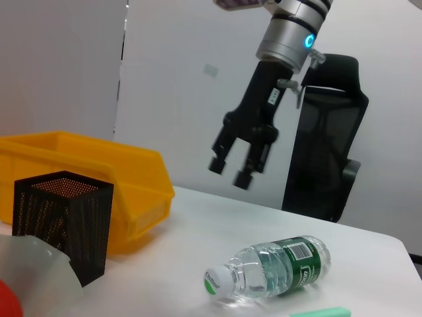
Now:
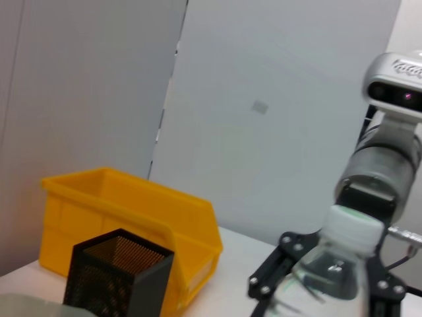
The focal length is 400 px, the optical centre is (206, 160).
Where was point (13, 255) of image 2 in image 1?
out of view
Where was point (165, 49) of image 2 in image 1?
[113, 19]
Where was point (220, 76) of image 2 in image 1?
[170, 43]
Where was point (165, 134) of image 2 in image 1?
[123, 104]
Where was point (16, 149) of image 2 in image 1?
out of view
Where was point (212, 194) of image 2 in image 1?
[174, 158]
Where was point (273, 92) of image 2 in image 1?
[222, 54]
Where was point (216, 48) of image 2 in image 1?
[163, 16]
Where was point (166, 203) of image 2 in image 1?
[118, 158]
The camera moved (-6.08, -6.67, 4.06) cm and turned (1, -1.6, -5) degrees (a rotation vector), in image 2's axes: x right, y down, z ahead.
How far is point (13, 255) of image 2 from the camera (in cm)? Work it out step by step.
Same point in image 1: out of view, so can't triangulate
Estimated depth: about 55.6 cm
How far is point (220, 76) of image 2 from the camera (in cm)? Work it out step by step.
Same point in image 1: (170, 43)
Lens distortion: small
With the camera's turn undone = (170, 43) rotated by (-1, 1.6, 5) degrees = (191, 49)
Disparity in x = 191 - 220 = -29 px
Pixels from centre = 191 - 206 = -15 px
Depth = (focal length * move right - pixels from centre * move ahead) / disparity = (400 * (-6.08) - (-15) * 4.06) / (-29) = (-2432 - (-60.9)) / (-29) = -2371.1 / (-29) = 81.8 cm
